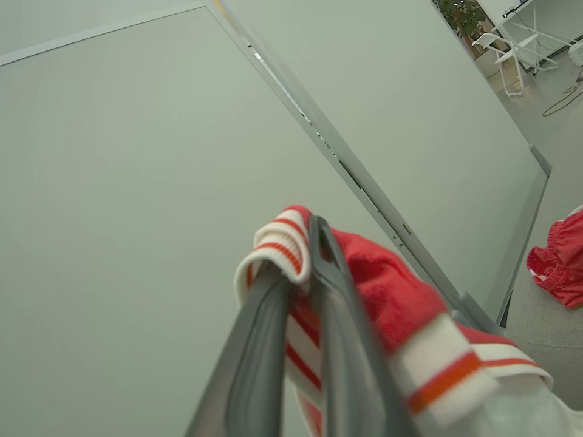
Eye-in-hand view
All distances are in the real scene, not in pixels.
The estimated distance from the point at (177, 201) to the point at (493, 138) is 1211 millimetres.
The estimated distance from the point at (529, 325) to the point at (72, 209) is 761 millimetres.
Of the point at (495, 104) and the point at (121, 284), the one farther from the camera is the point at (495, 104).
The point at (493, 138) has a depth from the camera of 1132 millimetres.
